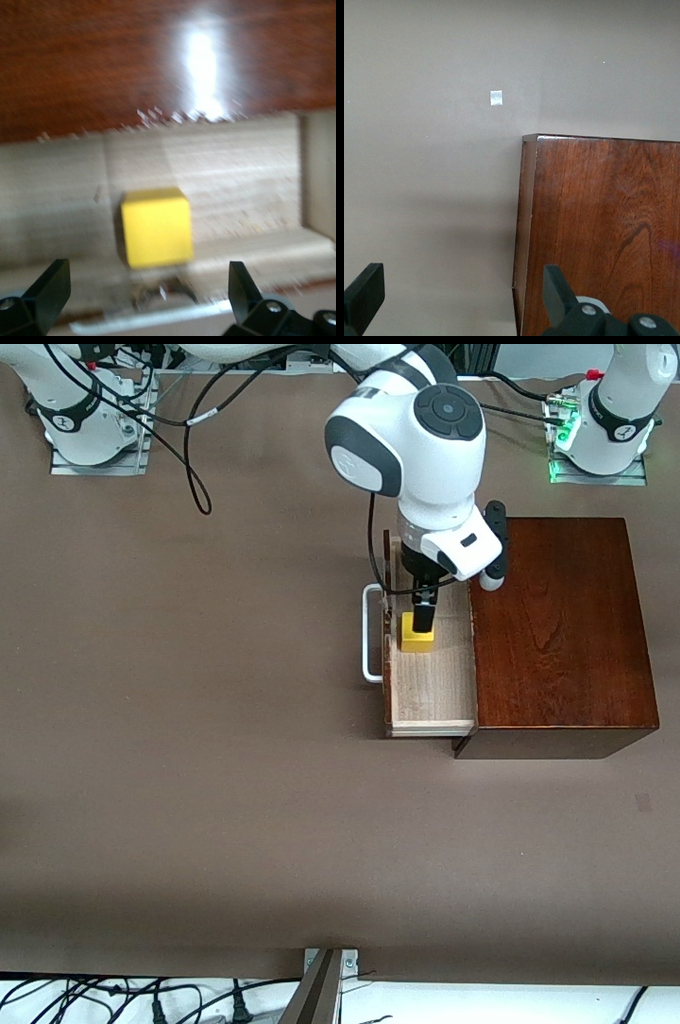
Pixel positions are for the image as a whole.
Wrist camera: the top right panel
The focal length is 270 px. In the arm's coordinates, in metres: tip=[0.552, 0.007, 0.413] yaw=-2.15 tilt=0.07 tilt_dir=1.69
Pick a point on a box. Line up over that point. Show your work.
Box: at (613, 231)
Where the gripper would land: (487, 174)
Gap right in the picture ≈ 0.178 m
Gap up in the picture ≈ -0.053 m
Picture right, in the arm's axes = (cos(yaw), sin(yaw)) = (cos(-2.15), sin(-2.15)) = (-0.547, -0.837)
Picture up, in the arm's axes = (-sin(yaw), cos(yaw)) = (0.837, -0.547)
Move = gap right × picture right + gap up × picture up = 0.178 × (-0.547, -0.837) + (-0.053) × (0.837, -0.547) = (-0.142, -0.120) m
New position = tip + move = (0.552, 0.007) + (-0.142, -0.120) = (0.410, -0.113) m
Distance to move = √((-0.142)² + (-0.120)²) = 0.186 m
Lined up before the move (within 0.02 m)? 0.186 ≥ 0.02, so no
